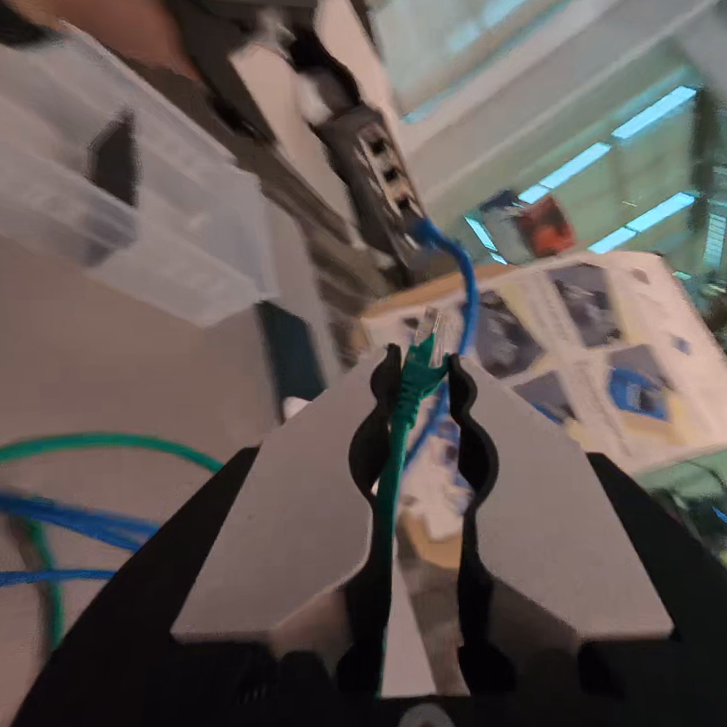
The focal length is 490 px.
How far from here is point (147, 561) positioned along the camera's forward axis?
0.255 feet

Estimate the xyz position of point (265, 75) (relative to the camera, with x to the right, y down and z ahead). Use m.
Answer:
(-0.043, -0.139, 0.262)

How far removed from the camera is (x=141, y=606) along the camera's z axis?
0.232 ft

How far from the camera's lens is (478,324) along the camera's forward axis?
1.912 ft

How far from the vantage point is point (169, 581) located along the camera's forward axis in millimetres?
74

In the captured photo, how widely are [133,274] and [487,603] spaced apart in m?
0.52

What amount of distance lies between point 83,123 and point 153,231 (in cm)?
21.0

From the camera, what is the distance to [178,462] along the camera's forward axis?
0.48 m

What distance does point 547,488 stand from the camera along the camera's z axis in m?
0.08

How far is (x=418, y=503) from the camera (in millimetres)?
498

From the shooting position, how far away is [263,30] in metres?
0.28

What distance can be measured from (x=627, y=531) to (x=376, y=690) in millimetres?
118

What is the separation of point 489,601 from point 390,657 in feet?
1.94

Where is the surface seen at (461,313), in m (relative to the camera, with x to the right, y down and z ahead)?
(0.128, -0.057, 0.596)

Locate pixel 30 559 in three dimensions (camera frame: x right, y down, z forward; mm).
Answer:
(-211, 132, 349)

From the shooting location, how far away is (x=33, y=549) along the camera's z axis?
35.3 centimetres
